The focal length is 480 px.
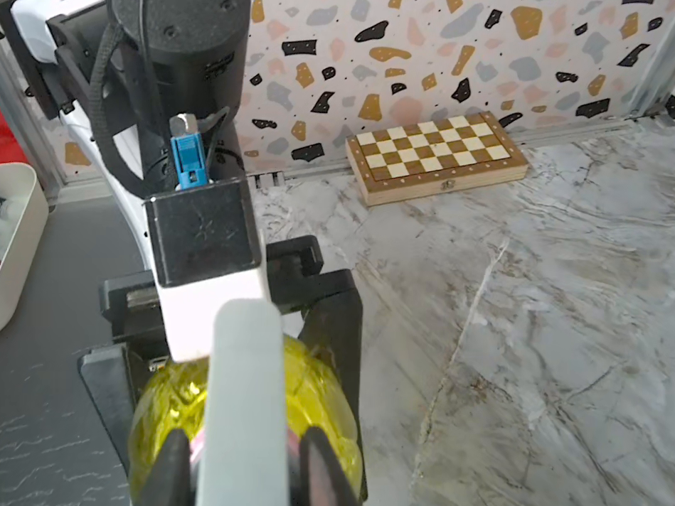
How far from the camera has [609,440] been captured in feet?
1.88

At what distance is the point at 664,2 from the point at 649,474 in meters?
0.61

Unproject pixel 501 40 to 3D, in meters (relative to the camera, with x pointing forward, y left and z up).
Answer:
(0.760, -0.245, 0.308)

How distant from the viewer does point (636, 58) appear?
0.84 meters

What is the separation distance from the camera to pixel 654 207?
0.76 metres

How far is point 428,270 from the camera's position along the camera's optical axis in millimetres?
678

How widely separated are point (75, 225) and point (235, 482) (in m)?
0.72

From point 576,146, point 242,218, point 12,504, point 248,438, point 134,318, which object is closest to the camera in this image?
point 248,438

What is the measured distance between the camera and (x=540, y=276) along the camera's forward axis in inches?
26.82

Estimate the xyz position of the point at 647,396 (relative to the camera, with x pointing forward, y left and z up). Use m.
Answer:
(0.603, -0.315, -0.133)

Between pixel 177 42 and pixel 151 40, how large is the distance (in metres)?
0.01

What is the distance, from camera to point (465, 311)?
2.120ft

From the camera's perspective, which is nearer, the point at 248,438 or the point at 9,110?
the point at 248,438

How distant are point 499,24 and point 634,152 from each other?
0.918 ft

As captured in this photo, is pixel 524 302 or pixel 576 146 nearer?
pixel 524 302

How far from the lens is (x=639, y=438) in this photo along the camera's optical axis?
0.58 m

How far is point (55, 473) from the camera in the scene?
0.50 meters

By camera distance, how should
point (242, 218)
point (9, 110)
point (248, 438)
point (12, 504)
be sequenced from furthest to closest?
point (9, 110), point (12, 504), point (242, 218), point (248, 438)

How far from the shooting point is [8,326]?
1.909ft

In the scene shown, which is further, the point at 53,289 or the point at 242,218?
the point at 53,289

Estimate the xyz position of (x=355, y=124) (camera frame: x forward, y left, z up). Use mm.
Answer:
(815, -26, 207)

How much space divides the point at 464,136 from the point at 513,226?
0.15 metres

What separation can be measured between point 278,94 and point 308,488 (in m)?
0.71
